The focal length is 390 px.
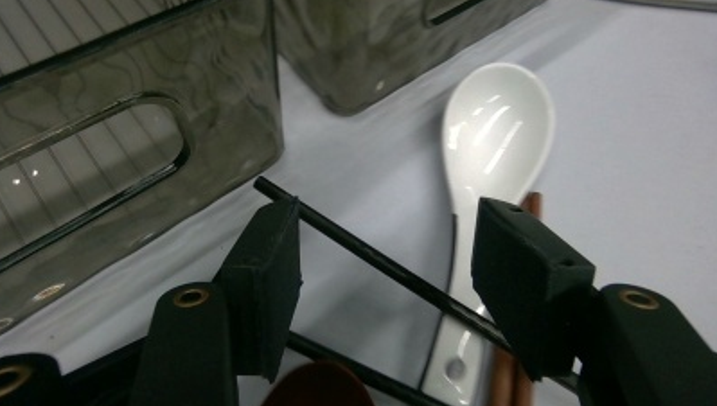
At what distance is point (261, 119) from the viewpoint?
12.1cm

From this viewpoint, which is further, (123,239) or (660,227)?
(660,227)

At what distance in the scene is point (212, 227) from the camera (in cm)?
13.8

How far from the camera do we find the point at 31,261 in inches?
3.88

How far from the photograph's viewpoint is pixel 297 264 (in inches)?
3.61

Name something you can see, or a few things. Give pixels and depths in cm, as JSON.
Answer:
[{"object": "white ceramic spoon", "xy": [498, 130], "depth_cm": 15.2}, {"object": "brown wooden spoon bowl", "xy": [315, 394], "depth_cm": 10.4}]

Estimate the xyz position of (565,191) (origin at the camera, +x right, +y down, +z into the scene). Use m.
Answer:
(0.085, -0.005, 0.161)

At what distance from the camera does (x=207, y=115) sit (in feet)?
0.338

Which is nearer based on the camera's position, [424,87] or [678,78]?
[424,87]

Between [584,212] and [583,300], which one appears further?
[584,212]

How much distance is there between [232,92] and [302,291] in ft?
0.223

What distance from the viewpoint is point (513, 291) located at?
0.078 metres

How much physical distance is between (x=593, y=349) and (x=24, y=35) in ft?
0.743

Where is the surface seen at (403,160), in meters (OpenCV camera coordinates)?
(0.018, -0.017, 0.158)

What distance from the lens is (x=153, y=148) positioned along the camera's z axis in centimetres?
14.5

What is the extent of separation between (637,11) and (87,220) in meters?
0.279

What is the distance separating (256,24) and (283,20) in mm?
66

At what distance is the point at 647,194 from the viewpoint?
16.5 cm
